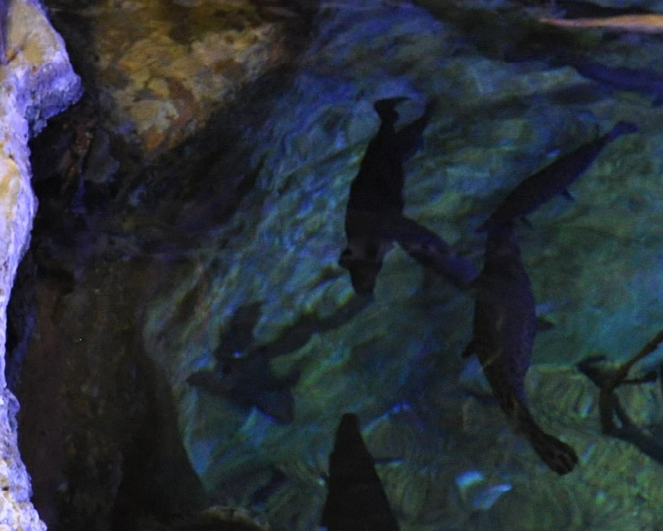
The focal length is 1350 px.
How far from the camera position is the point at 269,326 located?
4.64 metres

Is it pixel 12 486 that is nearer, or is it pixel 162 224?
pixel 12 486

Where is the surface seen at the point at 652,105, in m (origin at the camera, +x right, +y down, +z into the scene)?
(1.33, -0.67, 5.80)

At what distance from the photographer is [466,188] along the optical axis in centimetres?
530

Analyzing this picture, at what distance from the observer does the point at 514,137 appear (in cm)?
558

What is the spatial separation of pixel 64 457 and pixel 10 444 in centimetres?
43

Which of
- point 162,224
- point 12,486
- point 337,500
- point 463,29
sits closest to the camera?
point 12,486

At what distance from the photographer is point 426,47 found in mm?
6046

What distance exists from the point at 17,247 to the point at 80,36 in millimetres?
1766

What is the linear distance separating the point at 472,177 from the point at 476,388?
1.15m

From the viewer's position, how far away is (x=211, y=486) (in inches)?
161

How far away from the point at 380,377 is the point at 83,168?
150 cm

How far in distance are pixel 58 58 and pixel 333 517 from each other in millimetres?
2224

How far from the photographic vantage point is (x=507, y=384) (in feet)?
14.7

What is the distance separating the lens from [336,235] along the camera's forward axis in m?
5.01

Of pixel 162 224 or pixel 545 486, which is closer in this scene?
pixel 545 486

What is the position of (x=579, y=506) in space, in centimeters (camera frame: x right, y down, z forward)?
(74, 72, 419)

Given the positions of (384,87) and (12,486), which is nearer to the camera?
(12,486)

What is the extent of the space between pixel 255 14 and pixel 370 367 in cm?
228

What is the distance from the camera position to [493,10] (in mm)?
6335

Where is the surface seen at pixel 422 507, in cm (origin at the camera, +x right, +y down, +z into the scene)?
(27, 72, 411)

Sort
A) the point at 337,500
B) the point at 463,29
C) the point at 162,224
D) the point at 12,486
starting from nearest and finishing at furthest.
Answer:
the point at 12,486
the point at 337,500
the point at 162,224
the point at 463,29

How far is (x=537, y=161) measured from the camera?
5.47m
